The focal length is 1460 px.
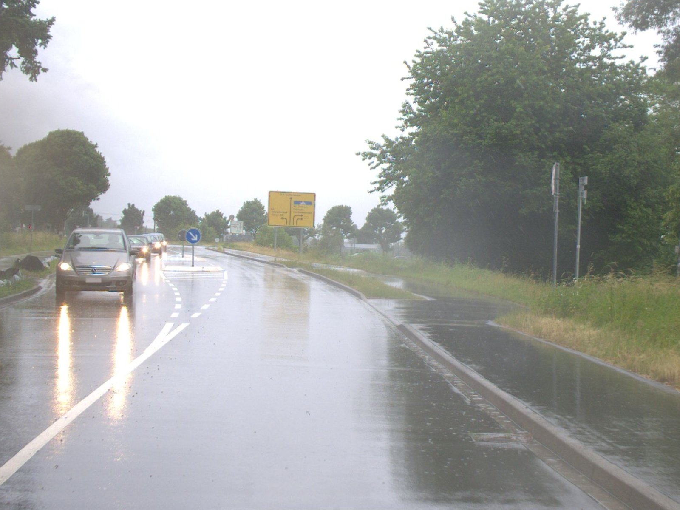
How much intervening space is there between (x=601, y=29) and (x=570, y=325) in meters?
47.3

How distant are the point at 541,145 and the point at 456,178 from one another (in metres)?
4.02

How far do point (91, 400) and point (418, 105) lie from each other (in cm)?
6027

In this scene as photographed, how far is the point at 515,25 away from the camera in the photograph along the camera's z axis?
6459cm

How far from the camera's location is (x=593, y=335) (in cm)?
2175

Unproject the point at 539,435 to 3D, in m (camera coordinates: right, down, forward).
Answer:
(1.62, 1.46, 11.83)

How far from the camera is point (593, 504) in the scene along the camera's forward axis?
8.56 m

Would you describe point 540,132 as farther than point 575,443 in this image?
Yes

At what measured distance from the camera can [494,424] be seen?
12.5 metres

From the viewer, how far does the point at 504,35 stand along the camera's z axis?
65.2 metres

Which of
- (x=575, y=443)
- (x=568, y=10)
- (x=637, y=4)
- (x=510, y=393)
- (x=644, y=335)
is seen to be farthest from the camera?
(x=568, y=10)

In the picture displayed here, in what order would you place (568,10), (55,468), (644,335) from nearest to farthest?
1. (55,468)
2. (644,335)
3. (568,10)

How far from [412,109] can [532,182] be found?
9.92 meters

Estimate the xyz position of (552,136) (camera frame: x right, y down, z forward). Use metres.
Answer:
(9.60, -5.31, 65.83)

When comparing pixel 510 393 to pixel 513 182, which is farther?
pixel 513 182

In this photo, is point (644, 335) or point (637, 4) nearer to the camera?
point (644, 335)

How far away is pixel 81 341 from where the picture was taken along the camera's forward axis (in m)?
34.5

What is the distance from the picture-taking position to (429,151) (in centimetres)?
6879

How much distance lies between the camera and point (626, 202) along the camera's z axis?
65979 millimetres

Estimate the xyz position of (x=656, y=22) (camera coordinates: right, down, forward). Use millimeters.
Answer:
(9126, -6644, 41975)

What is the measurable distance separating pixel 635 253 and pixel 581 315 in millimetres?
39863

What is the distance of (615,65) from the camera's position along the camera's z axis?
6696 centimetres

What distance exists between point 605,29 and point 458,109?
25.7 feet
